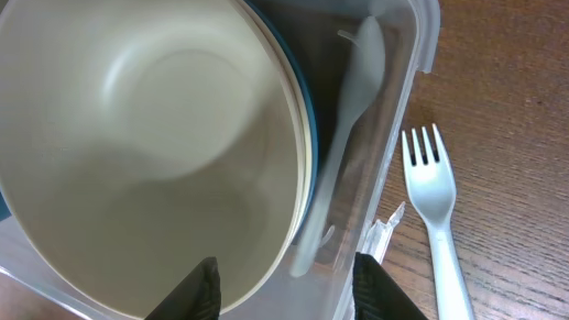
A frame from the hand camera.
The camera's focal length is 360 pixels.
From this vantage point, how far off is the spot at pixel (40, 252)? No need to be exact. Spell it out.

one hundred eighty-six millimetres

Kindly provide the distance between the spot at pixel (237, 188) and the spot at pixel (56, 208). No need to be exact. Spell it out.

one hundred three millimetres

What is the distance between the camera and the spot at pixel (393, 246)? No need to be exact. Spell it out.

two hundred twenty-seven millimetres

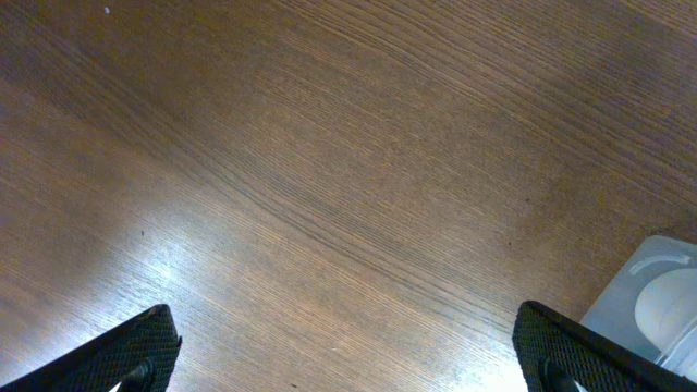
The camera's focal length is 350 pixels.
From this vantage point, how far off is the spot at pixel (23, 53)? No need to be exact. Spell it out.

three hundred twenty-nine millimetres

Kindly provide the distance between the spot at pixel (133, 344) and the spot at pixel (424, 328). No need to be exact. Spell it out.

two hundred seventy-eight millimetres

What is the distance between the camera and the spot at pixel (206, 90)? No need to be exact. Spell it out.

three hundred nine millimetres

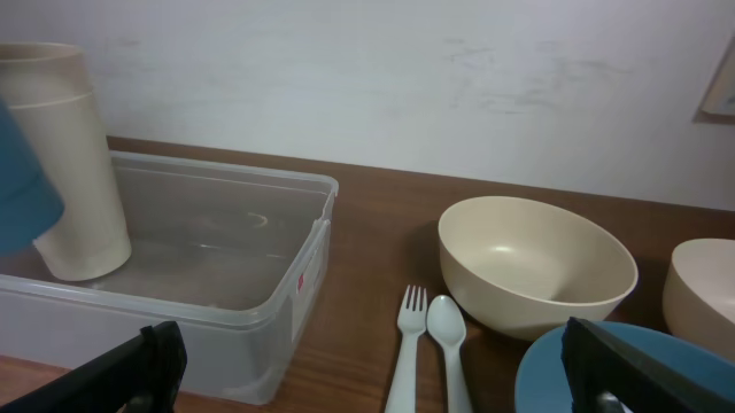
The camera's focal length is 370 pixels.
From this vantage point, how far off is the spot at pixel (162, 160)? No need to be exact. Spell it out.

three hundred seventy-six millimetres

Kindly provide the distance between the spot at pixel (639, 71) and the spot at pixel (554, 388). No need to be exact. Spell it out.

four hundred seventy millimetres

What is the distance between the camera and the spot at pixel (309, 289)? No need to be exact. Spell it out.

three hundred ten millimetres

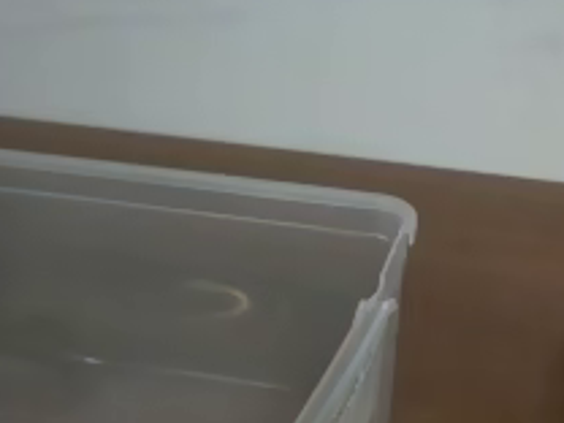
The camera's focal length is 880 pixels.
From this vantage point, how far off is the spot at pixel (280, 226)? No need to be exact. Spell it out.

three hundred sixty-seven millimetres

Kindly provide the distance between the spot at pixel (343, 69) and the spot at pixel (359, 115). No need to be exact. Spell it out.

thirty-five millimetres

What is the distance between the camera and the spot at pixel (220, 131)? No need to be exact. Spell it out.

six hundred ninety-eight millimetres

